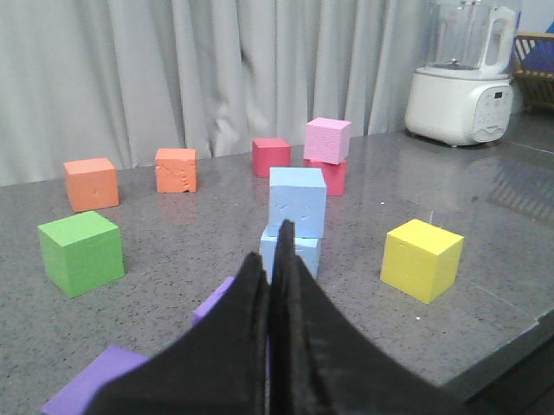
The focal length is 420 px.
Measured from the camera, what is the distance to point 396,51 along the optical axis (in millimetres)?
1087

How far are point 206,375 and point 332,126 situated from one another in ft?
2.093

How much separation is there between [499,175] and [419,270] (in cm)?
51.9

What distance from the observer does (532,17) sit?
1363mm

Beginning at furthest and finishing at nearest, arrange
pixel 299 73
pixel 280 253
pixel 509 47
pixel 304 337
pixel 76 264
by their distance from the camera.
pixel 509 47, pixel 299 73, pixel 76 264, pixel 280 253, pixel 304 337

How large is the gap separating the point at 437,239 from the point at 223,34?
0.566 metres

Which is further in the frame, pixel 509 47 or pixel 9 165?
pixel 509 47

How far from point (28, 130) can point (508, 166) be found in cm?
92.9

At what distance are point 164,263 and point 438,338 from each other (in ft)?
1.015

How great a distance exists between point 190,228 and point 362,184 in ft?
1.119

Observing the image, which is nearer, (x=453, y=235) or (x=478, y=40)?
(x=453, y=235)

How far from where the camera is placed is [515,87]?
4.771 feet

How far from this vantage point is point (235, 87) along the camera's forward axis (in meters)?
0.860

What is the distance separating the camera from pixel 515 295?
1.569 ft

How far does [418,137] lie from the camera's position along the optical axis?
1.125 meters

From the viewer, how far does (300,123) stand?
1.002 m

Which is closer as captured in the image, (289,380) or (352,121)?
(289,380)

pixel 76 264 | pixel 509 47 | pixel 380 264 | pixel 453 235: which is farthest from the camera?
pixel 509 47

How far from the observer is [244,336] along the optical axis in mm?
75

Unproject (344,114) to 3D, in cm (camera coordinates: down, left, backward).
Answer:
(-18.5, -16.8, -106.3)

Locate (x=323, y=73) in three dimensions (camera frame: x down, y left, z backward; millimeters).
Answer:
(-263, -104, -968)

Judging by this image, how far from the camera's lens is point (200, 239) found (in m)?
0.563

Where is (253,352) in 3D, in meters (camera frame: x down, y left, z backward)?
(0.029, 0.004, -0.075)
